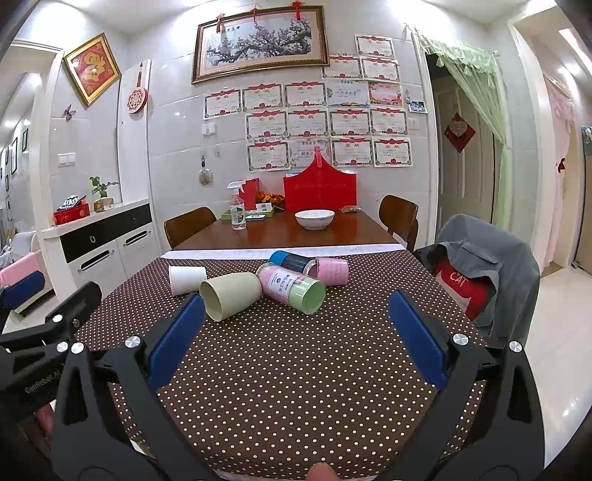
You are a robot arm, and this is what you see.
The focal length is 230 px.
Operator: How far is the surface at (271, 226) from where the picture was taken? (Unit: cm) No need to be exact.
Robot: 104
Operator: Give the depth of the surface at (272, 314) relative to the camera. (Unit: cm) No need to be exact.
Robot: 40
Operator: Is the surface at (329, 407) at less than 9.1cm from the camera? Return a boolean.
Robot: false
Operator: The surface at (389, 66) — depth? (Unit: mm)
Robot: 1195
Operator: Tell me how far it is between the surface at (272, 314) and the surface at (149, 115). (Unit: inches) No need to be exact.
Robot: 70
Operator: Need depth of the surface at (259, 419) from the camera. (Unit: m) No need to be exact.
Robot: 0.19
